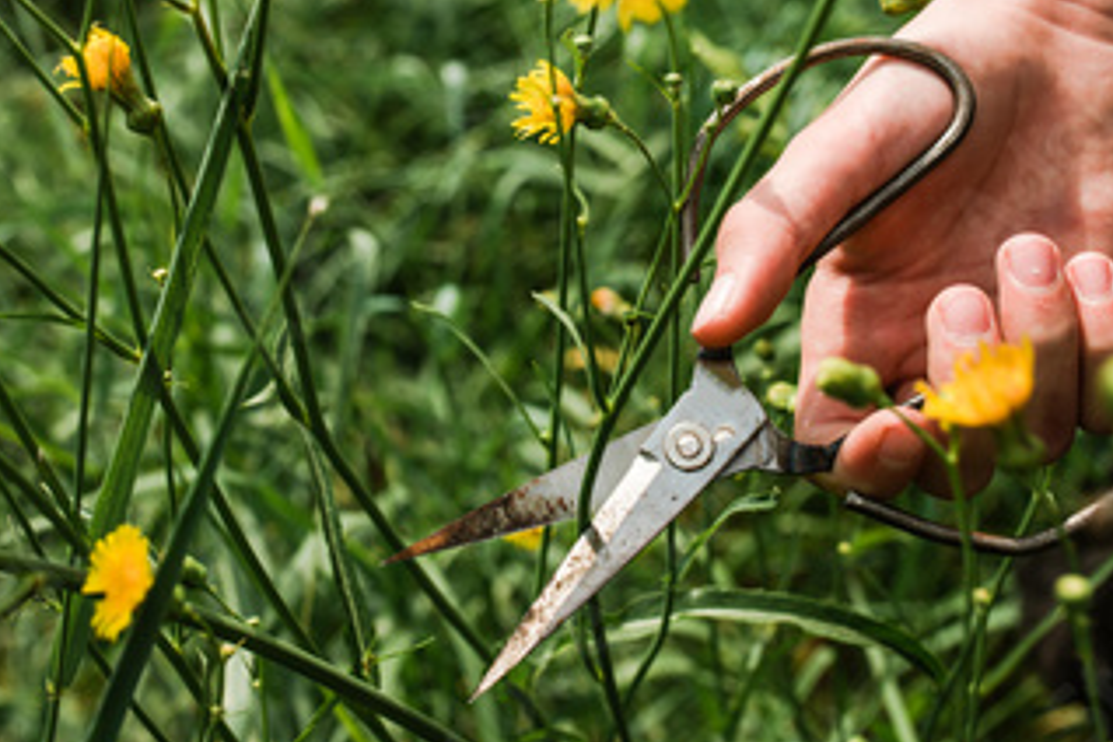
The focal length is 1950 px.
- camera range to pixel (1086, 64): 48 cm
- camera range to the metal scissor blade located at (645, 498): 40 cm
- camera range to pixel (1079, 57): 48 cm
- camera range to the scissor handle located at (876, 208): 43 cm
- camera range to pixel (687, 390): 42 cm
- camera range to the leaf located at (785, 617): 39 cm
